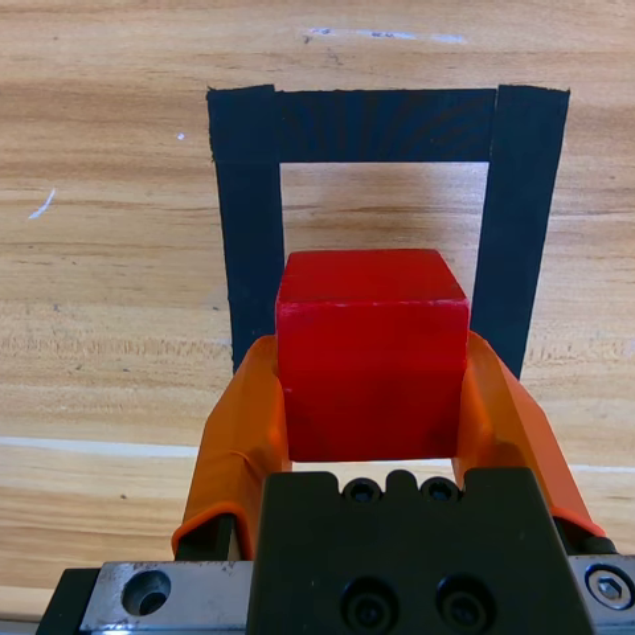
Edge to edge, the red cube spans 3.9 centimetres.
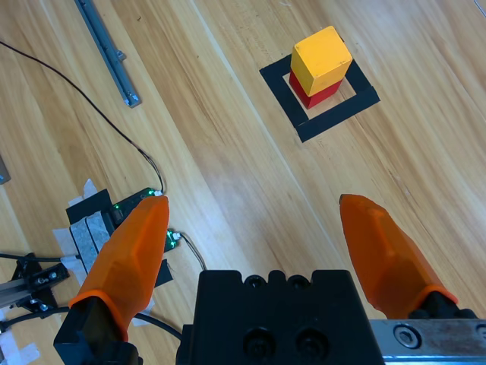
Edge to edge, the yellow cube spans 5.4 centimetres.
